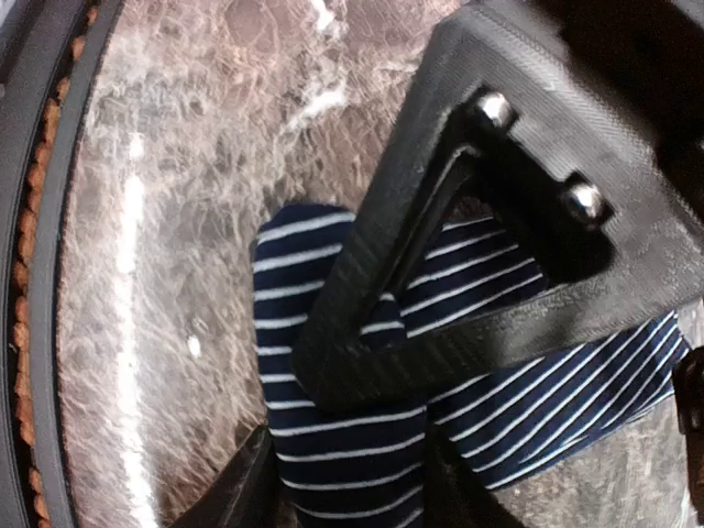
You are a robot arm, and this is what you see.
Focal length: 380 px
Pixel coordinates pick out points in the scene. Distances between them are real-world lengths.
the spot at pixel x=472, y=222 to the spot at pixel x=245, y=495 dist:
4.0 inches
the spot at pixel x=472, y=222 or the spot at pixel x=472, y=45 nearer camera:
the spot at pixel x=472, y=45
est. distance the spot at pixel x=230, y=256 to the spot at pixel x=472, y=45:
3.2 inches
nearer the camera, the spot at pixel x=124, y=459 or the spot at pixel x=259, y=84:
the spot at pixel x=124, y=459
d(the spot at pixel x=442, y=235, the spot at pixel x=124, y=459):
4.5 inches
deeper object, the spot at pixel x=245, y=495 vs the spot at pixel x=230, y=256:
the spot at pixel x=230, y=256
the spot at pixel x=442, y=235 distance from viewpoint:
4.5 inches
